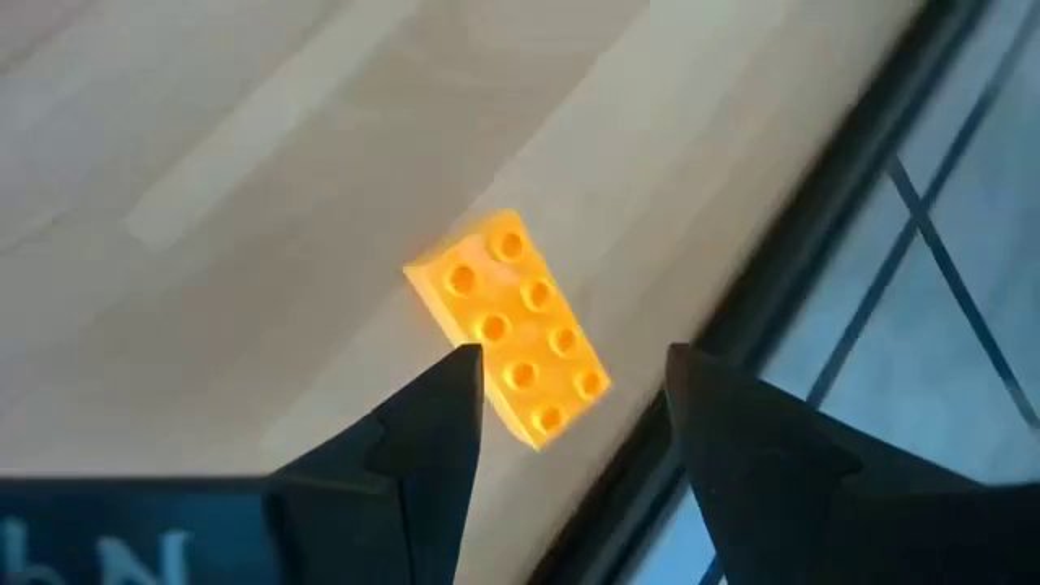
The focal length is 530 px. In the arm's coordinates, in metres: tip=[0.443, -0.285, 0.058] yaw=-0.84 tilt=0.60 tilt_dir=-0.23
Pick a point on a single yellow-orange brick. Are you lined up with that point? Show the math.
Single yellow-orange brick: pixel (507, 325)
Going straight down, the gripper lands at: (451, 345)
Error right in the image ≈ 0.009 m
Error up in the image ≈ 0.008 m
Image right, in the arm's axes = (cos(yaw), sin(yaw)) = (cos(-0.84), sin(-0.84)) = (0.667, -0.745)
Image up, in the arm's axes = (-sin(yaw), cos(yaw)) = (0.745, 0.667)
Move = error right * image right + error up * image up = 0.009 * (0.667, -0.745) + 0.008 * (0.745, 0.667) = (0.012, -0.001) m
Target = tip + move = (0.443, -0.285) + (0.012, -0.001) = (0.455, -0.286) m
Length of the move = sqrt(0.012^2 + (-0.001)^2) = 0.012 m
Lined up (within 0.02 m)? 0.012 < 0.02, so yes
